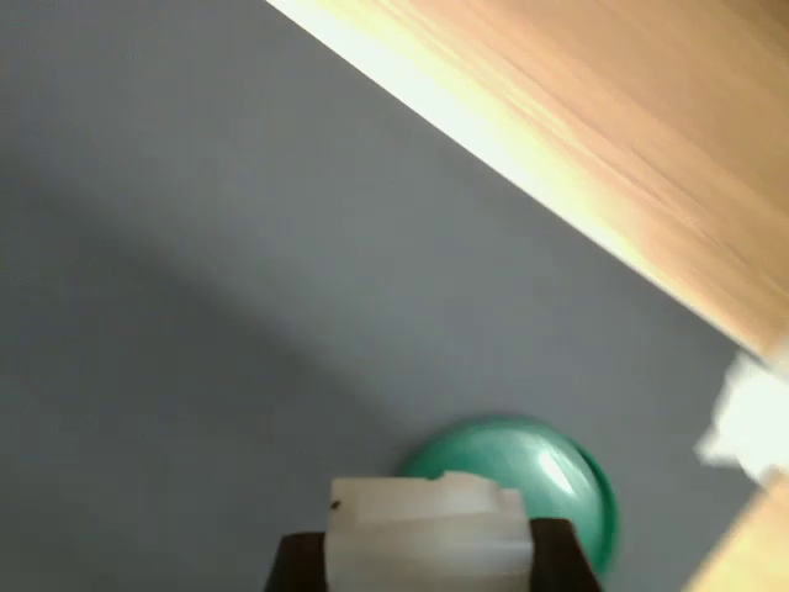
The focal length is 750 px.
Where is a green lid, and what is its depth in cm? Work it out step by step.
Position in the image: (519, 453)
Edge pixels: (442, 434), (617, 522)
Size in the image = √((617 − 442)² + (522 − 434)²) = 196 px
Real size ≈ 7.7 cm
Distance from the camera = focal length × real size / size in the image = 750 × 7.7 / 196 = 29.5 cm
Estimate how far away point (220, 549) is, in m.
0.278
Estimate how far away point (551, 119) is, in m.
0.275
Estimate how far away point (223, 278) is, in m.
0.267
